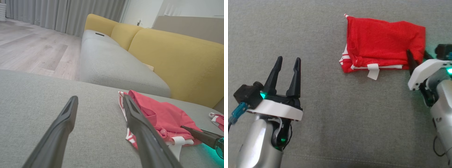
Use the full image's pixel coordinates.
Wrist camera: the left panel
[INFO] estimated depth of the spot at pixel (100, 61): 72.0cm.
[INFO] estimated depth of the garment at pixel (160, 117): 27.0cm.
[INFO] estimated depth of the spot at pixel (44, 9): 288.4cm.
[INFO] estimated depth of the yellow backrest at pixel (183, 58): 81.9cm.
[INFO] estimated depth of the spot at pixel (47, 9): 289.0cm.
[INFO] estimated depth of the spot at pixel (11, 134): 15.7cm.
